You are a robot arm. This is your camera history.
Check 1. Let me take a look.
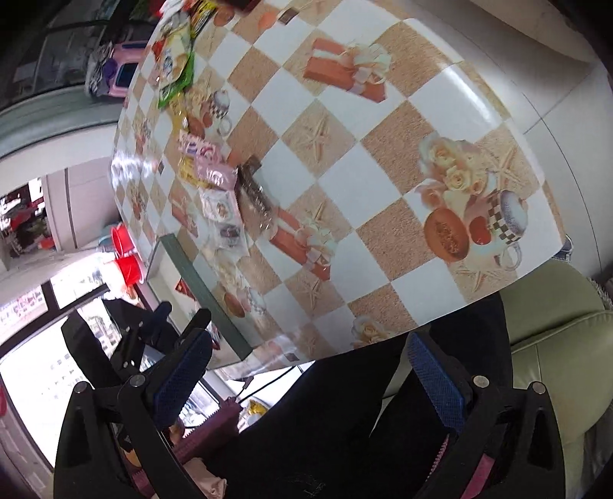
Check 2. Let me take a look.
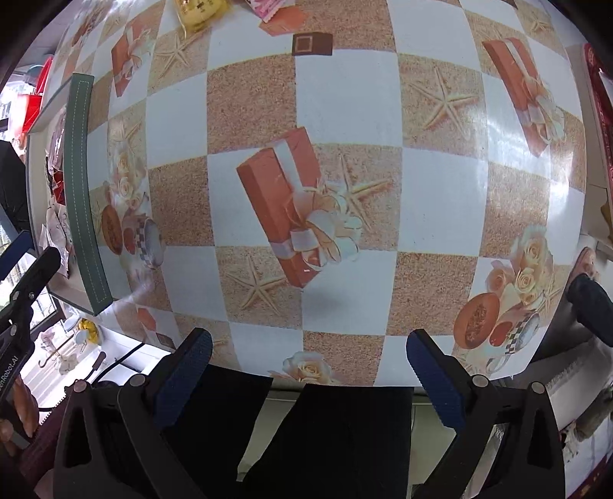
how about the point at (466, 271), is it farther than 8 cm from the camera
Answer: Yes
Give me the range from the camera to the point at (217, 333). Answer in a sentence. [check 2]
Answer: From the lens, the point at (217, 333) is about 19.4 cm away.
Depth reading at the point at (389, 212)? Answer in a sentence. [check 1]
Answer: The photo places the point at (389, 212) at a depth of 21.2 cm.
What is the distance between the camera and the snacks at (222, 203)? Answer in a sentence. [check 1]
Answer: In camera coordinates, the snacks at (222, 203) have a depth of 28.0 cm.
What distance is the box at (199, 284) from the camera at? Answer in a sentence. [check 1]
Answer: The depth at the box at (199, 284) is 41.1 cm.
